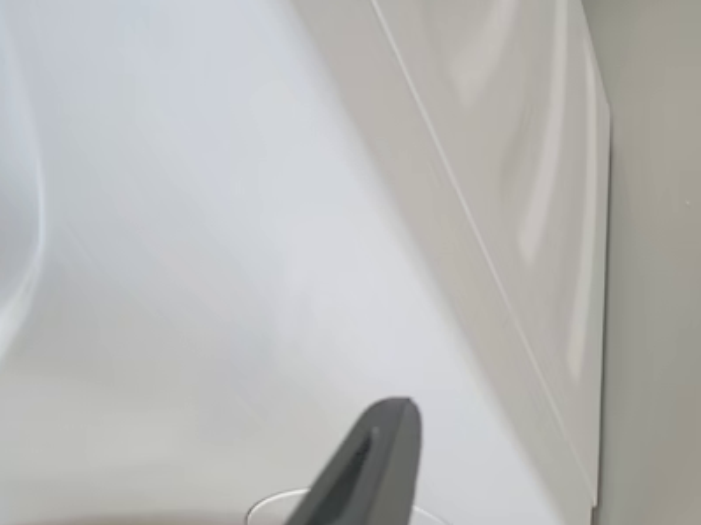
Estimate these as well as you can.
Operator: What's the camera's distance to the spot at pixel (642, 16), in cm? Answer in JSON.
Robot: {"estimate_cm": 79.6}
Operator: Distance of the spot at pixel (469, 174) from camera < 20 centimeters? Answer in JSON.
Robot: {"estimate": false}
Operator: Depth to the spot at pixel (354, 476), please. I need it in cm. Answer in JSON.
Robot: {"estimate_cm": 9.3}
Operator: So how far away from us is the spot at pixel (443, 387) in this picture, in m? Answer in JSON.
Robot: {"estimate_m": 0.331}
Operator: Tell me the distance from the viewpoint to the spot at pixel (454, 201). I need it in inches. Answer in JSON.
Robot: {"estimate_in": 12.2}
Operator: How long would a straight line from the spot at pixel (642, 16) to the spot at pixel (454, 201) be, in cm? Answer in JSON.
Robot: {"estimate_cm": 57.9}
